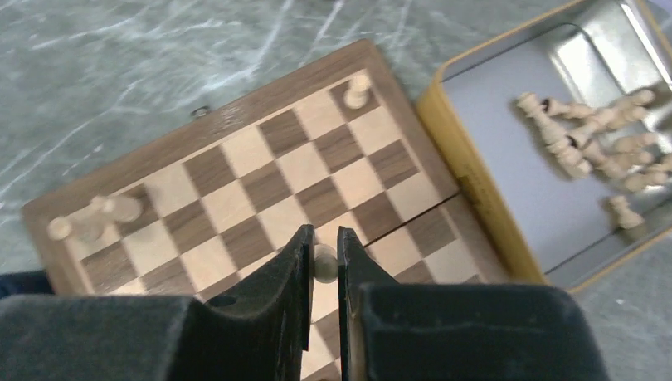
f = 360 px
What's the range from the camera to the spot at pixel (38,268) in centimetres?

27.5 centimeters

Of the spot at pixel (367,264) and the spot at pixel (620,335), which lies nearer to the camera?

The spot at pixel (367,264)

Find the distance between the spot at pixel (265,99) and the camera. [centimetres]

27.7 centimeters

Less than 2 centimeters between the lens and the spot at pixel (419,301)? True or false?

False

